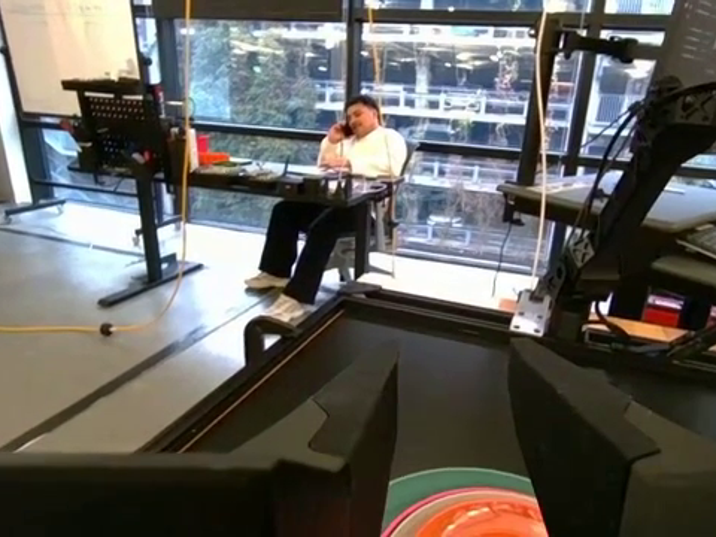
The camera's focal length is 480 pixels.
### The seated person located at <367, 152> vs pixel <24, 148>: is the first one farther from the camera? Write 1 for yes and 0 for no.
0

